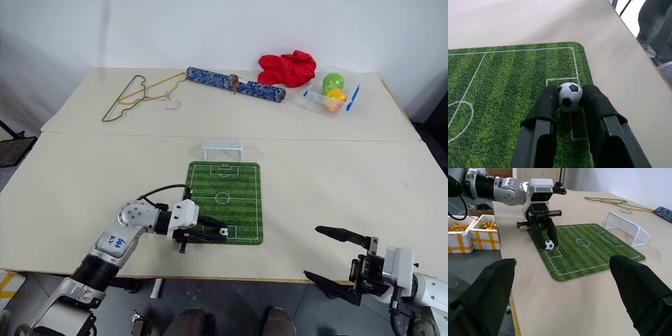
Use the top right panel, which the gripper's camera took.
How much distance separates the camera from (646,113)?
4.30 inches

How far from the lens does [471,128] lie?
110mm

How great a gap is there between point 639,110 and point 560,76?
0.07 m

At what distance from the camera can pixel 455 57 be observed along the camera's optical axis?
0.575 ft

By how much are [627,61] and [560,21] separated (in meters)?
0.13

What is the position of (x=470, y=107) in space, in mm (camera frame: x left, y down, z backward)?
(80, 21, -123)

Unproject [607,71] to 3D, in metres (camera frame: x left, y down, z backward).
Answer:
(-0.048, -0.014, -0.141)

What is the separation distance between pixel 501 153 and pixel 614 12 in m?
0.26

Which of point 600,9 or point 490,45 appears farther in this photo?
point 600,9

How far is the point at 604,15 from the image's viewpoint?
0.732 feet

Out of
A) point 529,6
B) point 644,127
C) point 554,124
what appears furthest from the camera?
point 529,6

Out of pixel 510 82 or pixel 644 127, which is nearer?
pixel 644 127

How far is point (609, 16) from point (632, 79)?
0.14m

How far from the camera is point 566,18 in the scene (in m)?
0.23

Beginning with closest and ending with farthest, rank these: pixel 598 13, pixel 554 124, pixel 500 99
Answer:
pixel 554 124, pixel 500 99, pixel 598 13

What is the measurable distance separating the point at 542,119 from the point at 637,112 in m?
0.08

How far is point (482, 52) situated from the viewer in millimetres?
177

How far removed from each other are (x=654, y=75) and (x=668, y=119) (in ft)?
0.15

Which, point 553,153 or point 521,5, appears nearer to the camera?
point 553,153

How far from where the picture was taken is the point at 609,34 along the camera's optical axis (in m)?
0.19

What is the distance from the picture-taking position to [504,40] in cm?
19.5

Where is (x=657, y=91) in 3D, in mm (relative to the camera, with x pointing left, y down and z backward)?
(-87, 6, -122)

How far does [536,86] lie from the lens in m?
0.13
